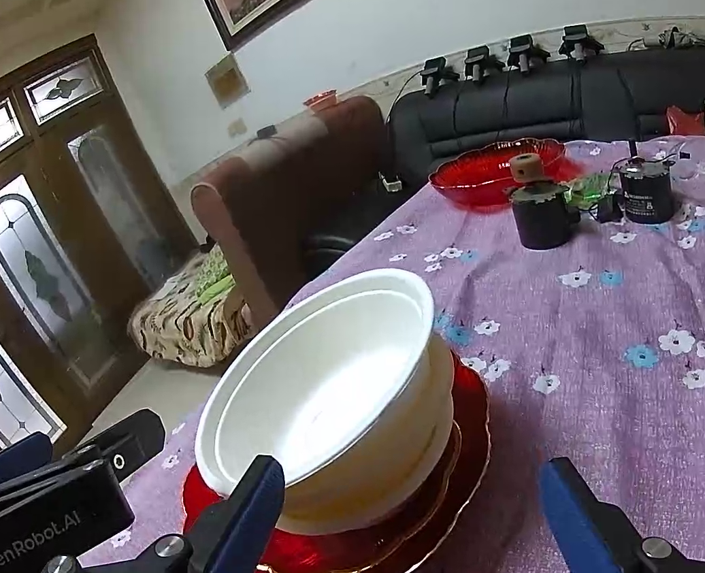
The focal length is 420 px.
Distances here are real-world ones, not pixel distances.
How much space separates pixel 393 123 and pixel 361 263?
1.331 m

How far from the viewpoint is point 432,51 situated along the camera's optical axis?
1.600 meters

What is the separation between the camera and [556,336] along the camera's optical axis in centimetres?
27.9

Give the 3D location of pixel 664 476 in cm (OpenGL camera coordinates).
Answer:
(15.8, -9.3, -15.3)

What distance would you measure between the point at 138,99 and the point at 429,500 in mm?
3555

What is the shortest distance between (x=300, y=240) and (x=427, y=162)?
587 millimetres

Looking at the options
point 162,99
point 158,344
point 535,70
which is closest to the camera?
point 535,70

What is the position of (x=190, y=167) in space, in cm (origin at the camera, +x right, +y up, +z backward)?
(-124.9, 93.8, -296.8)

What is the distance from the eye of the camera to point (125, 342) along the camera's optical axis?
2812 mm

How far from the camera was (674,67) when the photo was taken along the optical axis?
0.939 m

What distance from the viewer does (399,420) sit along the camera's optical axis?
15.4 cm

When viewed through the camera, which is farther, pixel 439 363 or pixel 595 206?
pixel 595 206

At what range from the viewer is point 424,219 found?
22.78 inches

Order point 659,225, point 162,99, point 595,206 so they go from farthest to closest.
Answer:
point 162,99
point 595,206
point 659,225

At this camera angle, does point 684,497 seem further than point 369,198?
No

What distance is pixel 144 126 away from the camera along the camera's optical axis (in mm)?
2960

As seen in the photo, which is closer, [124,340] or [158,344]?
[158,344]

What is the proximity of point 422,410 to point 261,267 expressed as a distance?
1326mm

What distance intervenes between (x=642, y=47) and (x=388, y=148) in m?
1.142

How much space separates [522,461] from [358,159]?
1.669 metres

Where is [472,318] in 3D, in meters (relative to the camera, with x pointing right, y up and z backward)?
(0.100, -0.026, -0.340)

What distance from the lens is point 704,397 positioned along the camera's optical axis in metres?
0.173

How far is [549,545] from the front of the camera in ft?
0.513
